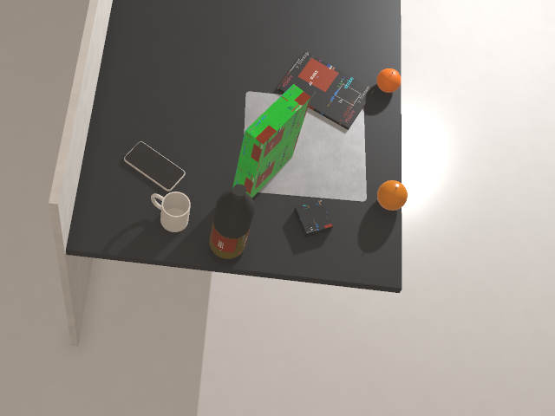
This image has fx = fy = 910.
Input: The phone located at (154,166) — how wide is it in reality?
Output: about 0.07 m
Input: Estimate the physical length of the phone located at (154,166) from the picture.
Output: about 0.15 m
Input: From where this photo was taken, how far away is the bottle located at (231,225)?
Output: about 2.04 m
Input: How far away from the viewer does the book located at (328,89) sit?
Output: about 2.52 m
Input: What would the book located at (328,89) measure tip to tip?
Output: about 0.23 m
